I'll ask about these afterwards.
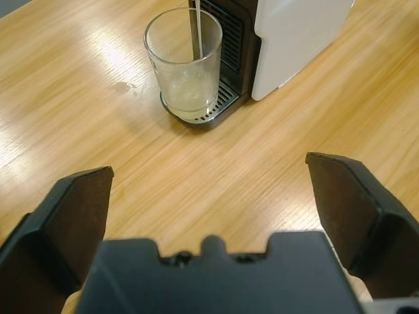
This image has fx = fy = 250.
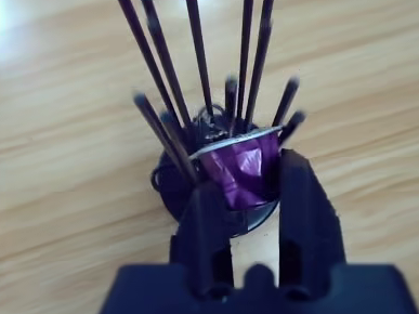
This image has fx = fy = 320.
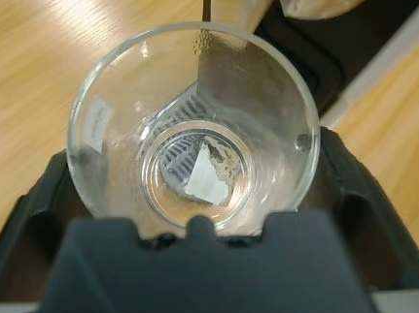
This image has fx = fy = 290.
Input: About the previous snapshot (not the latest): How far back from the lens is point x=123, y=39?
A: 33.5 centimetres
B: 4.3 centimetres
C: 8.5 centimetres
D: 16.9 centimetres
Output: A
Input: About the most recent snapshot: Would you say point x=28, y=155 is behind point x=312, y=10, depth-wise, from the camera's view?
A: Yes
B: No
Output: A
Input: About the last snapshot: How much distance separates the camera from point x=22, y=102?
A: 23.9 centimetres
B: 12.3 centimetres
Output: A
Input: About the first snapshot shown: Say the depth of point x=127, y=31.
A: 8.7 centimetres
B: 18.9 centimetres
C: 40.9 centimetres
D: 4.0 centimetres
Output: C
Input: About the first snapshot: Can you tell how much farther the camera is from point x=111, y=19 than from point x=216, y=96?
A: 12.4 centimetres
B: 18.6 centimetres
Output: A
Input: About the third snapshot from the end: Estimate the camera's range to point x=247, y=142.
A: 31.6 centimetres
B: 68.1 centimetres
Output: A
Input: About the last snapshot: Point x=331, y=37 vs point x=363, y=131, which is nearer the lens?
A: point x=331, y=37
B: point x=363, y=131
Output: A
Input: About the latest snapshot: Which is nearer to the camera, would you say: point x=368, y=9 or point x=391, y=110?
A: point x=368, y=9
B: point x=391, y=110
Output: A
